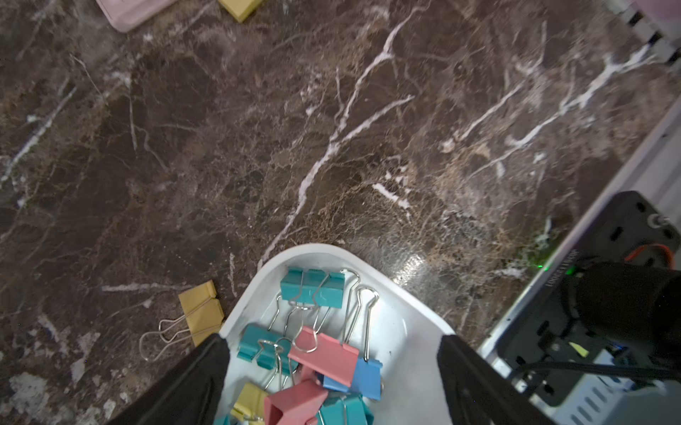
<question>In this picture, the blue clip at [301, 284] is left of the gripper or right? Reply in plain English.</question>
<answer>Aligning the TCP with the blue clip at [301, 284] requires a shift to the left.</answer>
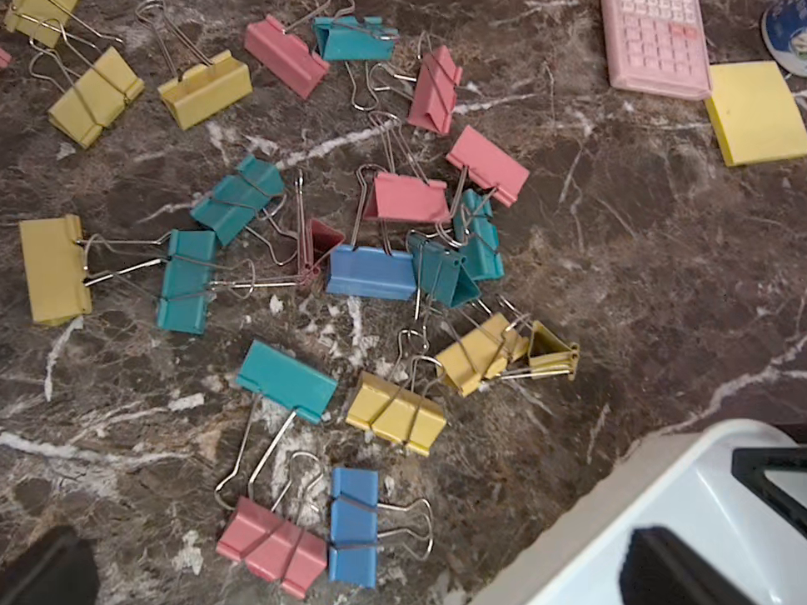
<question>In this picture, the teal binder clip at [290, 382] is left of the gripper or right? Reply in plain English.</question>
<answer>Aligning the TCP with the teal binder clip at [290, 382] requires a shift to the left.</answer>
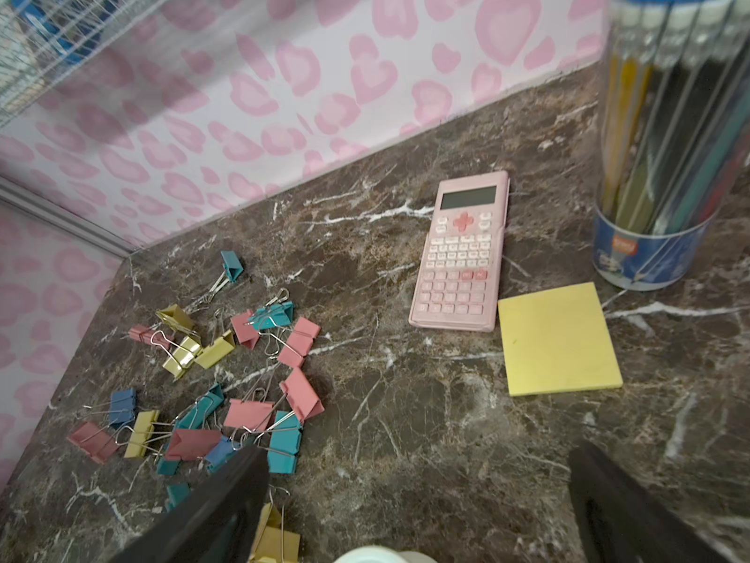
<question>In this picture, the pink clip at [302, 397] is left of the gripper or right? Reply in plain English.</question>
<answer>Aligning the TCP with the pink clip at [302, 397] requires a shift to the left.</answer>
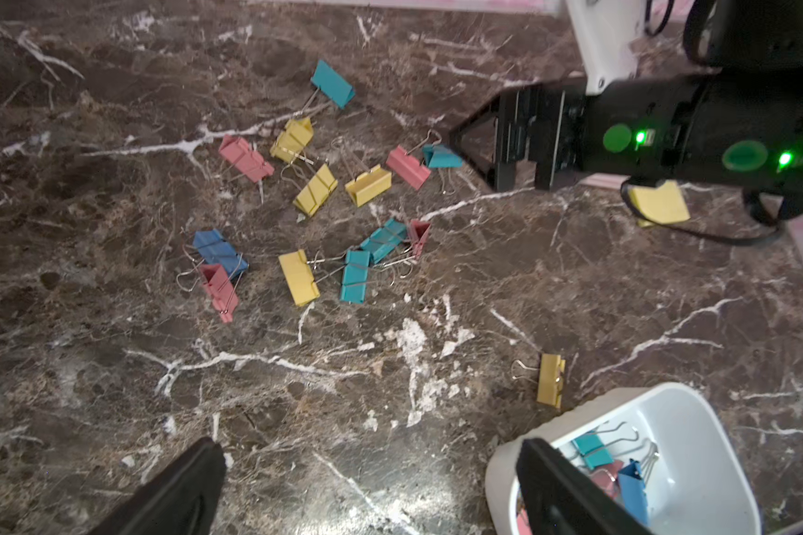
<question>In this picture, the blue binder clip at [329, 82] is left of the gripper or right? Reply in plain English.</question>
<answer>Aligning the TCP with the blue binder clip at [329, 82] requires a shift to the left.</answer>
